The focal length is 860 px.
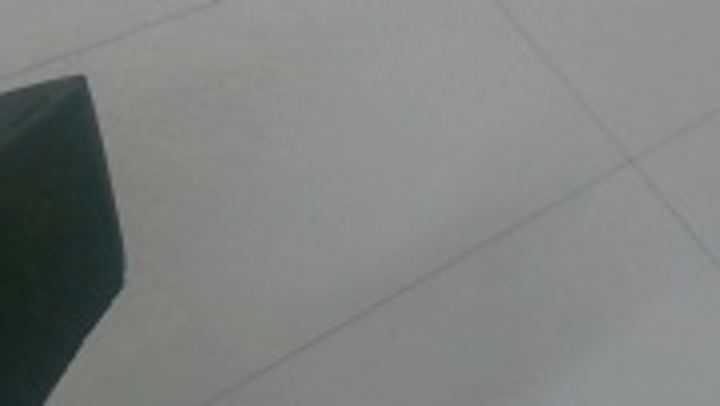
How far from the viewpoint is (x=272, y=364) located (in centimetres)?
18.4

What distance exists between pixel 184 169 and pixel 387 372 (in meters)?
0.07

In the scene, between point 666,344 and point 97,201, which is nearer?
point 97,201

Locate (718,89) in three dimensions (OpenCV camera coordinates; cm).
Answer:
(10.0, -3.2, 22.9)

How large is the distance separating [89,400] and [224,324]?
29mm

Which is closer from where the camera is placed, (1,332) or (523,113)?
(1,332)

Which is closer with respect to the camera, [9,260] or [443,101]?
[9,260]

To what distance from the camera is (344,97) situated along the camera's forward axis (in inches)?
8.59

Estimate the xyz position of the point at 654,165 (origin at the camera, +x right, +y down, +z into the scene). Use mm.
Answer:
(77, -10, 216)

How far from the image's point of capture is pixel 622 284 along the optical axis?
0.20 m

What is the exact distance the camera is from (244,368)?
18.3 cm

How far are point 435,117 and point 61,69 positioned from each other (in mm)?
90

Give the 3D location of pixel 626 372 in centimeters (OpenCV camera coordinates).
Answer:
(6.0, 3.8, 18.8)

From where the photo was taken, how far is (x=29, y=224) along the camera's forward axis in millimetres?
78

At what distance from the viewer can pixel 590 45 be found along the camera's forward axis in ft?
0.76

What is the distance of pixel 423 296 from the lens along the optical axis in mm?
194

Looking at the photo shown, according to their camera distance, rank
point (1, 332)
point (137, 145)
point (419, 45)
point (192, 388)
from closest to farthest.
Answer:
point (1, 332)
point (192, 388)
point (137, 145)
point (419, 45)

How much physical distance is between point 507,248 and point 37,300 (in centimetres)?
13.7

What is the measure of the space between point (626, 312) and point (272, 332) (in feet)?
0.26

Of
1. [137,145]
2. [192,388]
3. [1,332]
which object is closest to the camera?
[1,332]

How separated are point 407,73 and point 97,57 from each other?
7.5 centimetres

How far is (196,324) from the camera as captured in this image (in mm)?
187

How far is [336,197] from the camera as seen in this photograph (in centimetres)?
20.5
